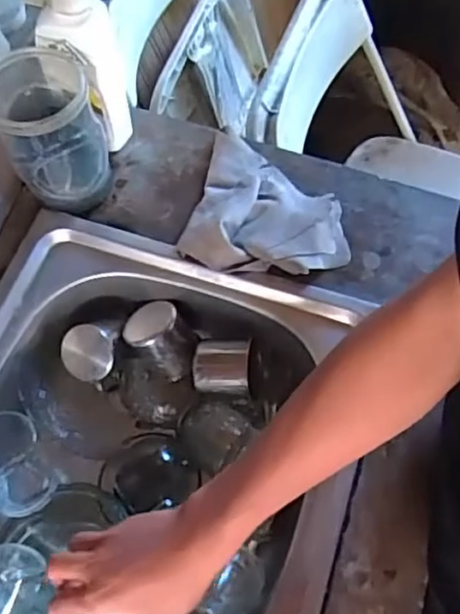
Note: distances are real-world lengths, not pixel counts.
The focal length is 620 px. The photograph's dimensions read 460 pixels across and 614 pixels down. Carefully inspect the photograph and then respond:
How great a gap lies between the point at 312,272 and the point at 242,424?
171 millimetres

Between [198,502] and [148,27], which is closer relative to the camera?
[198,502]

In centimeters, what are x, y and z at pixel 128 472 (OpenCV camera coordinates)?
(-10.9, 17.9, 69.0)

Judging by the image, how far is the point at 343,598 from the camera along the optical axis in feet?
1.74

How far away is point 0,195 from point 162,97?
1.097 ft

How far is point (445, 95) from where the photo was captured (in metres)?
1.77

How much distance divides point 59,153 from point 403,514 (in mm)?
467

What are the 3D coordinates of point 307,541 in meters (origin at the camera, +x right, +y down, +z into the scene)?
(0.077, 0.225, 0.600)

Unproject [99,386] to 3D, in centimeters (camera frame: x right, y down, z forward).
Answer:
(-14.1, 8.6, 69.4)

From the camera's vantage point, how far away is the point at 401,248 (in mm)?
668

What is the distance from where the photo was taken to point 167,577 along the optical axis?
0.46 metres

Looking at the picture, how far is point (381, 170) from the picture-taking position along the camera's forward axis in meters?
1.27

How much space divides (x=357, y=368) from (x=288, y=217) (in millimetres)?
263

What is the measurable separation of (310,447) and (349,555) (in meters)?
0.16

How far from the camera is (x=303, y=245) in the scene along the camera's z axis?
638 millimetres

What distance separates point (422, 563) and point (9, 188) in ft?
1.85

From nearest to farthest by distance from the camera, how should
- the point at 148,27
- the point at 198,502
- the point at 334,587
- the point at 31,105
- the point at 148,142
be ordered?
1. the point at 198,502
2. the point at 334,587
3. the point at 31,105
4. the point at 148,142
5. the point at 148,27

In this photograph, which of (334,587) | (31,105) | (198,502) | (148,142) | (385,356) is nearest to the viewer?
(385,356)

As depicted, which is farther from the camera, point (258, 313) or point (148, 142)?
point (148, 142)

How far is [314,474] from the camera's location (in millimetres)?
455

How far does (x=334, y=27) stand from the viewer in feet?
3.21

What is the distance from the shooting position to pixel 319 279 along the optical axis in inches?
25.08

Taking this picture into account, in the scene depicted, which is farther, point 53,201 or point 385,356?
point 53,201
